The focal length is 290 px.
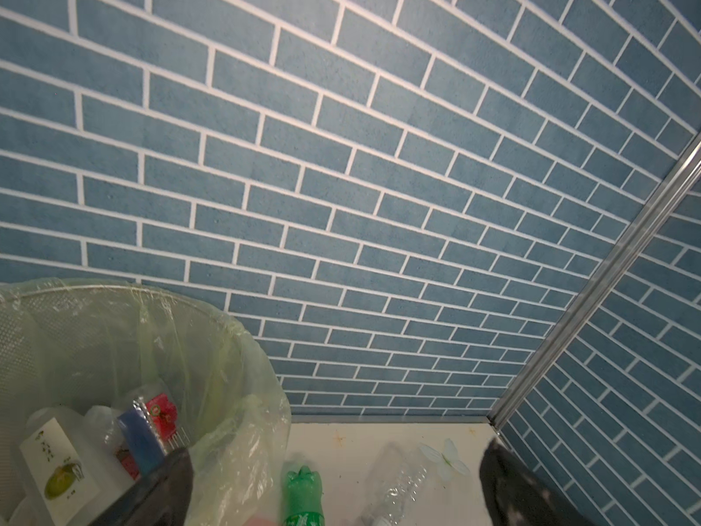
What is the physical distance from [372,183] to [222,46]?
0.237m

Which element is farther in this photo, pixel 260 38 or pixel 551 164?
pixel 551 164

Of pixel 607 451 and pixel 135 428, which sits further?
pixel 607 451

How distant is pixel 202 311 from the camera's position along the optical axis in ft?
1.135

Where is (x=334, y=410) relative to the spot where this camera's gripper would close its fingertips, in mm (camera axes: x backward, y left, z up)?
(-570, 33, -263)

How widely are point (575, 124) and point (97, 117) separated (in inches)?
26.22

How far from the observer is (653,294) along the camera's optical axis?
2.047 ft

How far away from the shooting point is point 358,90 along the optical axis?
39.4 centimetres

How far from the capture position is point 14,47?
288mm

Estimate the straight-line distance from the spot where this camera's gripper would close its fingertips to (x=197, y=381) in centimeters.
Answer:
34.9

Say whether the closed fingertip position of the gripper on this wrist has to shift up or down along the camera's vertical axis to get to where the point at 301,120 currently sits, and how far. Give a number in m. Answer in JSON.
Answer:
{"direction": "up", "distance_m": 0.226}

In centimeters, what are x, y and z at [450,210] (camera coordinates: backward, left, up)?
(-51.3, -16.5, 7.8)

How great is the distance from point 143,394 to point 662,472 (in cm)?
89.4

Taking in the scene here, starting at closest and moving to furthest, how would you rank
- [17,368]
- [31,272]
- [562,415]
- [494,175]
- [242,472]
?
[242,472] → [17,368] → [31,272] → [494,175] → [562,415]

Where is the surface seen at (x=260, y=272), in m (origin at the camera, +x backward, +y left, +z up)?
(-0.461, 0.146, -0.017)

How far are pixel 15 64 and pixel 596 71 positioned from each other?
72.2 centimetres

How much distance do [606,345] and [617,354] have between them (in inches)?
0.99

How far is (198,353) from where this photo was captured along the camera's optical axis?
355 millimetres

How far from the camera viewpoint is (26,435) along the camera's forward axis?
0.280 metres

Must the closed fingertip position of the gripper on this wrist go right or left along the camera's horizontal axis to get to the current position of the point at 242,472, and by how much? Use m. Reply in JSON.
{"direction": "left", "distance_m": 0.081}

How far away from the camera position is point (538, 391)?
0.778 metres

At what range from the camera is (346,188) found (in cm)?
44.3

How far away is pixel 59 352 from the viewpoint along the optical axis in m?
0.309

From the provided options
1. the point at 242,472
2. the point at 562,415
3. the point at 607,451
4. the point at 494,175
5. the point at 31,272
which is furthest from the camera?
the point at 562,415

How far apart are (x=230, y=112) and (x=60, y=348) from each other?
0.319 metres

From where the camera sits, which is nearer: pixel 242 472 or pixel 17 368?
pixel 242 472

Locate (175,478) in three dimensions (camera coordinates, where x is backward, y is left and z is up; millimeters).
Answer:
(-75, 49, -56)
